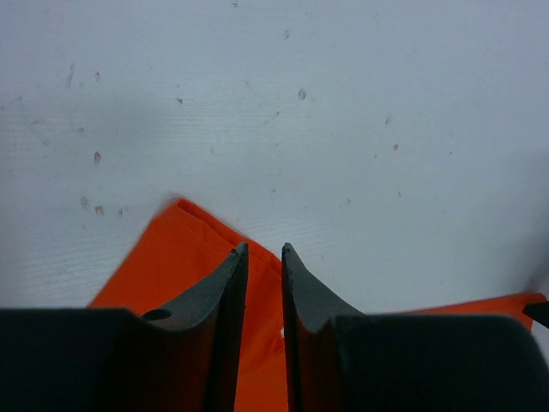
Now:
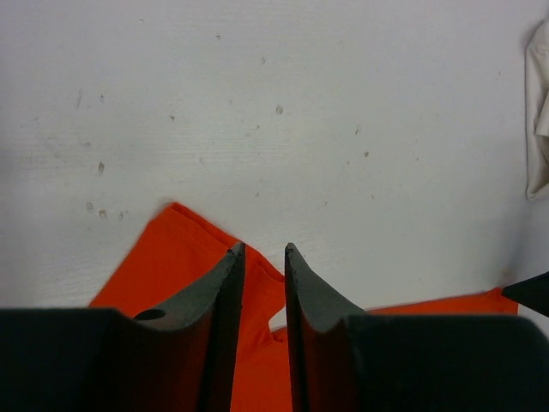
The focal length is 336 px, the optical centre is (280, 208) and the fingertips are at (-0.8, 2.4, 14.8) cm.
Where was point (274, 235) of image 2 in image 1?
[289, 235]
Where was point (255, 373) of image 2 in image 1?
[266, 380]
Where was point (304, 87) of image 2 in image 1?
[331, 68]
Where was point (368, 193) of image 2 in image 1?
[395, 190]
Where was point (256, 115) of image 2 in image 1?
[276, 99]
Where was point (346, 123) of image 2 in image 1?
[376, 111]
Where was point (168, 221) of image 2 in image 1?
[172, 219]
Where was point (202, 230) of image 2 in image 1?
[211, 230]
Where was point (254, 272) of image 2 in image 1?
[268, 276]
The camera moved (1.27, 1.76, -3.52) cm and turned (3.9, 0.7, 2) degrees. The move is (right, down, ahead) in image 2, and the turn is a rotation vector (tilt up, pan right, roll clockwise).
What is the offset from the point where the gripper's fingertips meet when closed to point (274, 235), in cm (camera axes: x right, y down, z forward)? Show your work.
Same point in image 1: (289, 235)
Lens distortion: small
Without the rotation = (289, 235) rotated by (-3.9, -0.7, -2) degrees = (286, 258)
Parallax in y = 258 - 235 = 23 px
Pixels from centre = 258 - 208 = 50 px
Depth = (focal length * move down - pixels from centre * move ahead) / parallax = (336 * 1.76 - 50 * (-3.52)) / 23 = (591.36 - (-176)) / 23 = 767.36 / 23 = 33.4 cm
Right of the camera = (x - centre x) * depth / focal length = (274 - 280) * 33.4 / 336 = -0.6 cm
Down from the camera = (y - centre y) * depth / focal length = (235 - 208) * 33.4 / 336 = 2.7 cm
Offset = (right, down, depth) - fingertips = (-0.6, 2.7, 33.4) - (-0.8, 2.4, 14.8) = (0.2, 0.3, 18.6) cm
Would the fingertips close on that exact spot? no
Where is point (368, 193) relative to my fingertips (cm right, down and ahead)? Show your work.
Same point in image 1: (395, 190)
Lens distortion: small
Without the rotation = (395, 190) rotated by (-3.9, -0.7, -2) degrees = (390, 209)
Parallax in x = 390 - 368 = 22 px
Pixels from centre = 390 - 280 = 110 px
Depth = (focal length * move right - pixels from centre * move ahead) / parallax = (336 * 1.27 - 110 * (-3.52)) / 22 = (426.72 - (-387.2)) / 22 = 813.92 / 22 = 37.0 cm
Right of the camera = (x - centre x) * depth / focal length = (368 - 280) * 37.0 / 336 = 9.7 cm
Down from the camera = (y - centre y) * depth / focal length = (193 - 208) * 37.0 / 336 = -1.7 cm
Offset = (right, down, depth) - fingertips = (9.7, -1.7, 37.0) - (-0.8, 2.4, 14.8) = (10.5, -4.1, 22.2) cm
Would the fingertips close on that exact spot? no
